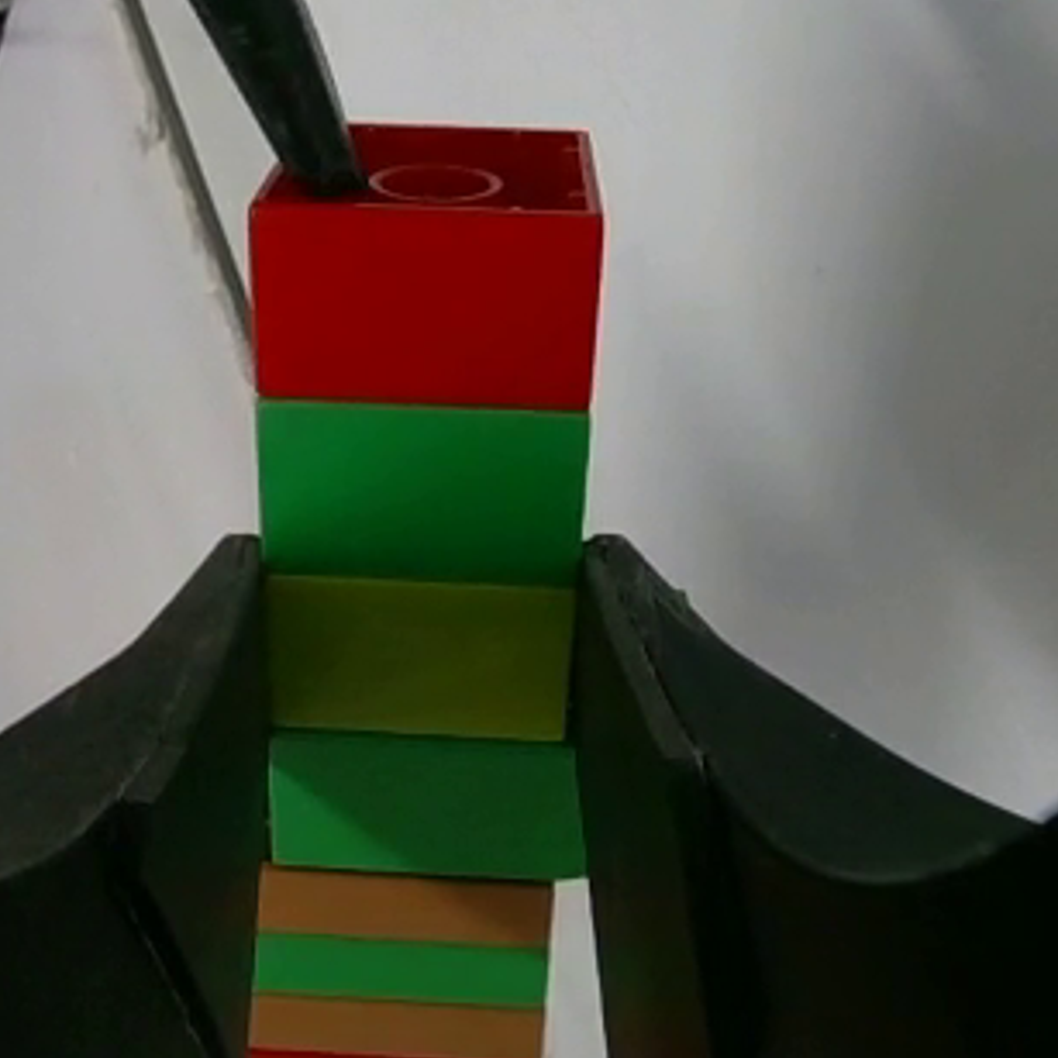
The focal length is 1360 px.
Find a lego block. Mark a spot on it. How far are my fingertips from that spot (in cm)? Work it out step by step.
Where the fingertips would meet: pixel (423, 569), depth ≈ 14.9 cm
Lego block: pixel (460, 494), depth ≈ 12.9 cm
Ahead = object depth − fingertip depth = 12.9 − 14.9 = -2.0 cm
Right of the fingertips ≈ 0.4 cm
Down from the fingertips ≈ -1.0 cm
Straight-line distance = √(ahead² + right² + down²) = √((-2.0)² + 0.4² + (-1.0)²) = 2.3 cm
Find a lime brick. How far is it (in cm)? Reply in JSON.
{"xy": [304, 966], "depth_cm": 15.3}
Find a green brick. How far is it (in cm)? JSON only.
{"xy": [360, 801], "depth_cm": 14.4}
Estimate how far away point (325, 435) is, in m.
0.127
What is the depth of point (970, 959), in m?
0.046
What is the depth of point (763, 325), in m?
0.264
